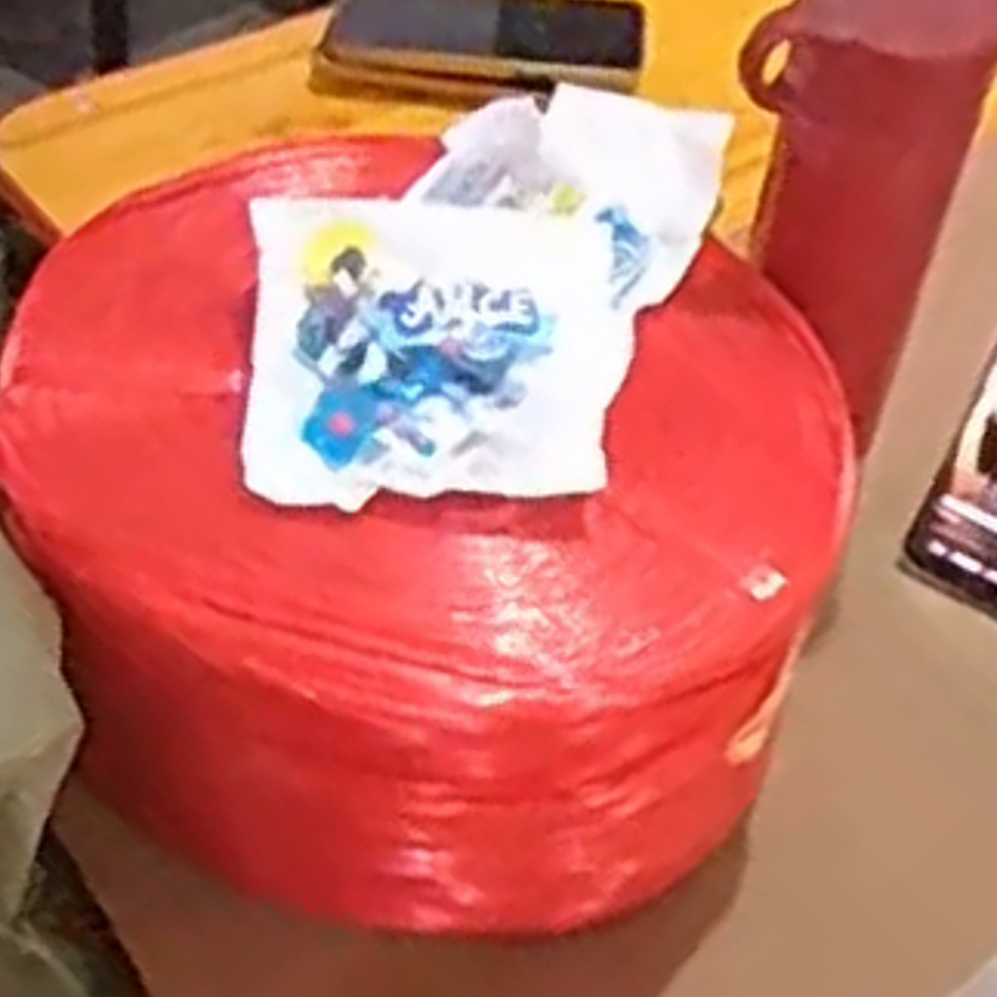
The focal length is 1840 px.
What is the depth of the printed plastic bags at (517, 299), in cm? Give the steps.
Endpoints: (249, 213), (715, 213)
Physical span ≈ 15.5 cm
Span in pixels = 715 − 249 = 466 px
Distance = focal length × physical span / span in pixels = 1840 × 15.5 / 466 = 61.2 cm
